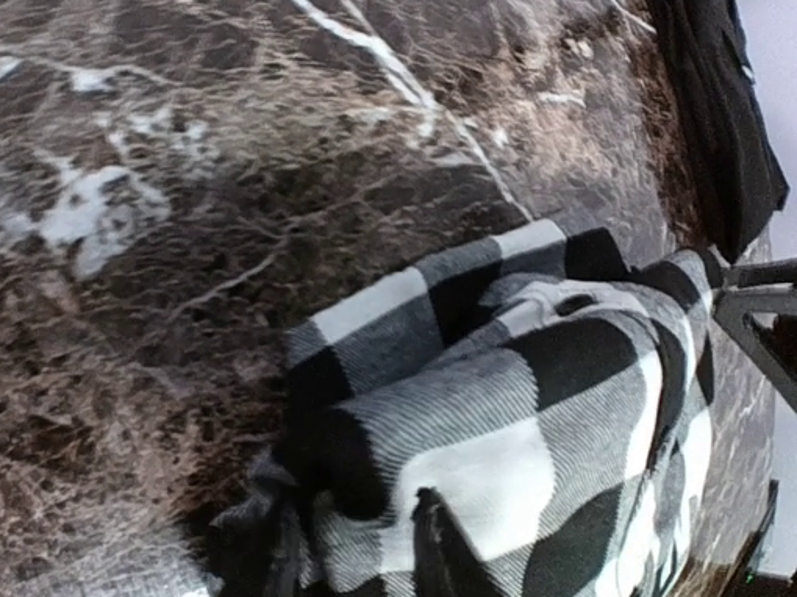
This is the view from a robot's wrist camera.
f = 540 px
> Is the cloth at (496,439) right of the gripper or left of it?
right
> Estimate how much forward motion is left before the fingertips come level with the cloth at (496,439).
0.5 inches
